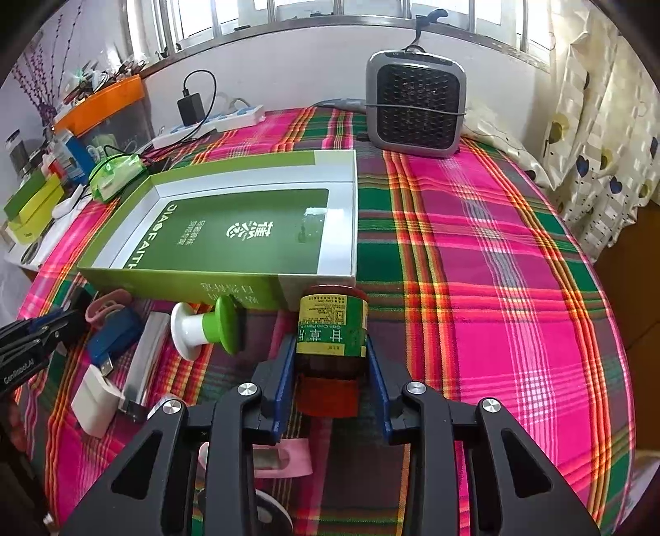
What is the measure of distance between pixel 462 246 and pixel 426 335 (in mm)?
84

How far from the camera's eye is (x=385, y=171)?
0.807ft

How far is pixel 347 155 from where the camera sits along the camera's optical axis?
208mm

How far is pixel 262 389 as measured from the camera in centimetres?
7.7

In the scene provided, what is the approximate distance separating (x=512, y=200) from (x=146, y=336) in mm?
353

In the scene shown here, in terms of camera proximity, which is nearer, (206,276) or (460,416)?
(460,416)

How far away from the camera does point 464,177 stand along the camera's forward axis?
9.53 inches

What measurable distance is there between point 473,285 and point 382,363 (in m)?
0.102

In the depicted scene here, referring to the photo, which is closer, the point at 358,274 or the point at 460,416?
the point at 460,416

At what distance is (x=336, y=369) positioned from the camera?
0.308 ft

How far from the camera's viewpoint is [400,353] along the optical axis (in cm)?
12.8

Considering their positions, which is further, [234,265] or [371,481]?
[234,265]

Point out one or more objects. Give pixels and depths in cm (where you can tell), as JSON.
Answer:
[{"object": "grey heater", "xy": [416, 109], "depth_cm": 22.2}, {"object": "brown bottle", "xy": [331, 335], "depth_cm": 9.6}, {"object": "white adapter", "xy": [94, 406]}, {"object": "blue USB stick", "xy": [111, 335]}, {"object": "silver bar", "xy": [144, 358], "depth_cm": 12.1}]

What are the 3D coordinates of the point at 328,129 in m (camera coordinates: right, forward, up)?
(0.000, 0.345, 0.227)

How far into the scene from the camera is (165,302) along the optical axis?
15.7 cm

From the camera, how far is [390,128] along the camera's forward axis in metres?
0.247

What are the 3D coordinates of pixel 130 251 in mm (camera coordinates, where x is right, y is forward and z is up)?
(-194, 193, 25)

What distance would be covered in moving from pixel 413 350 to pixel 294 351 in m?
0.067
